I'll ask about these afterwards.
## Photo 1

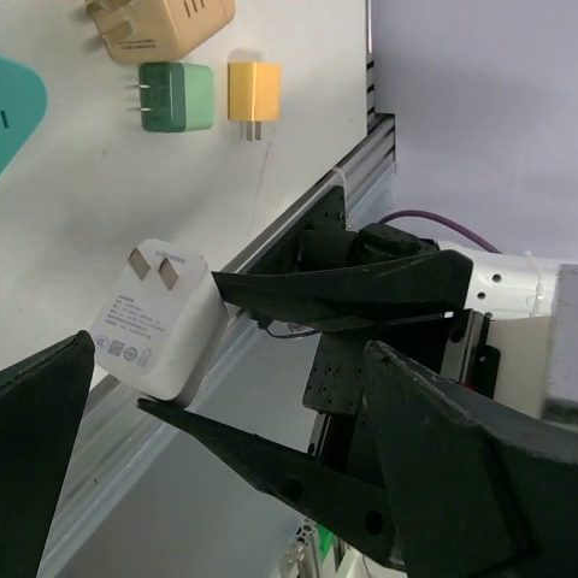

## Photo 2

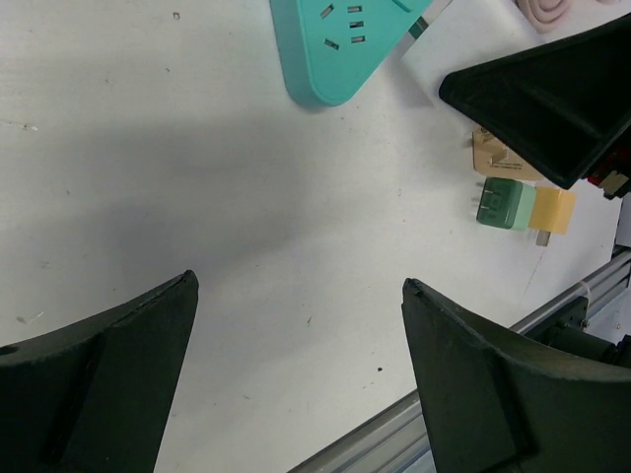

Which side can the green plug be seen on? Right
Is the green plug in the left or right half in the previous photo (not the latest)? Left
